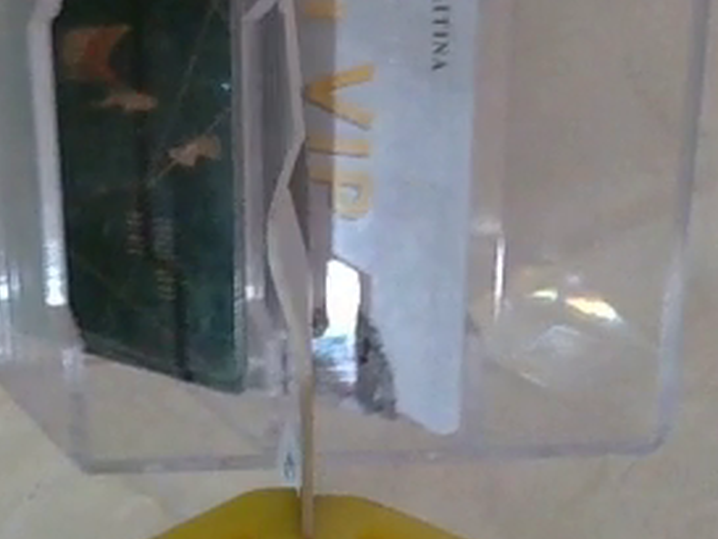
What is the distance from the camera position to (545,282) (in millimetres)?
244

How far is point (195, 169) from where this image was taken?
168mm

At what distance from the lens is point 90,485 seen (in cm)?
22.7

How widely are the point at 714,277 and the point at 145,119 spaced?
0.155m

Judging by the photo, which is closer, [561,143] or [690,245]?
[561,143]

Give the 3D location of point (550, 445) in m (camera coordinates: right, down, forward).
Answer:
(0.046, 0.042, 0.261)

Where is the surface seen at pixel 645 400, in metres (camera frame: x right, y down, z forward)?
(0.071, 0.032, 0.265)

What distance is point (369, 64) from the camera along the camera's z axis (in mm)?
164

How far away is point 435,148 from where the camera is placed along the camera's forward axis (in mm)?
169

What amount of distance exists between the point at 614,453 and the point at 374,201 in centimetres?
12.7

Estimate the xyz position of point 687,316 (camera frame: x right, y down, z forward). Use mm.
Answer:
(80, 11, 260)

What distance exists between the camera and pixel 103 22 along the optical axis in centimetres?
16.0

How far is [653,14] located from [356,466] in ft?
0.400

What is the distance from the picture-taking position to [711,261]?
257mm

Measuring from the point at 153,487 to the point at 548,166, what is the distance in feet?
0.371

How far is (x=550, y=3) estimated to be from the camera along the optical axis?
22.0 centimetres

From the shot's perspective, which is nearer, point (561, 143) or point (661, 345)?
point (561, 143)

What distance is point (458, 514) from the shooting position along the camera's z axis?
10.22 inches

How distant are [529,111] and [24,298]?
115 millimetres

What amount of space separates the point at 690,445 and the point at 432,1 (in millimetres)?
161
